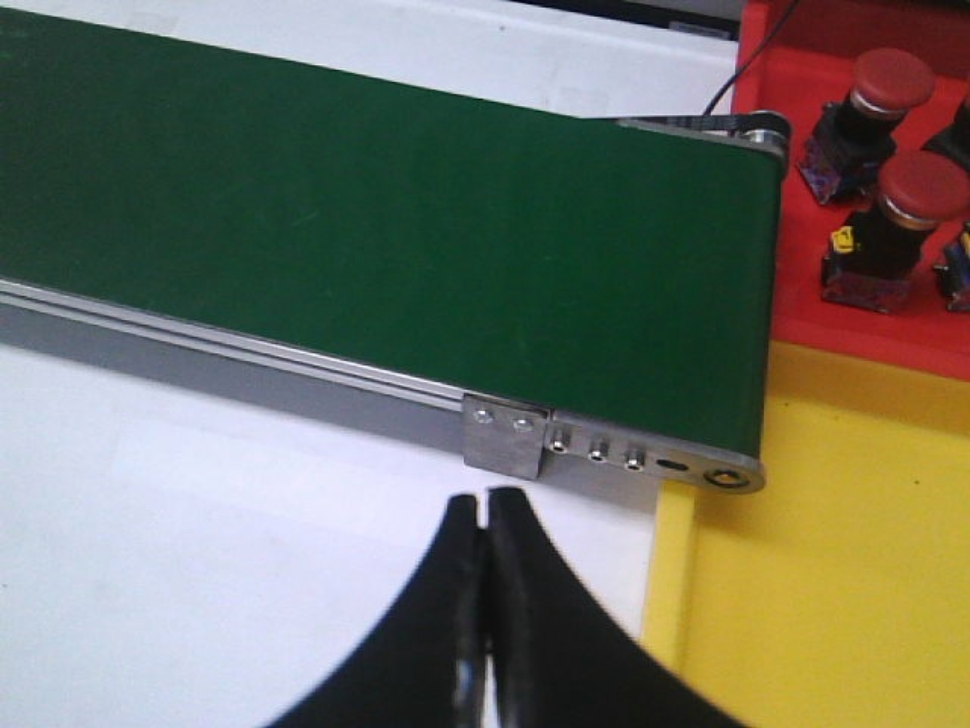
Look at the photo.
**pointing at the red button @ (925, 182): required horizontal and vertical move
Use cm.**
Right: 18.6 centimeters, up: 2.3 centimeters

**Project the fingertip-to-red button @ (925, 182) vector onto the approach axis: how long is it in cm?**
~23.1 centimeters

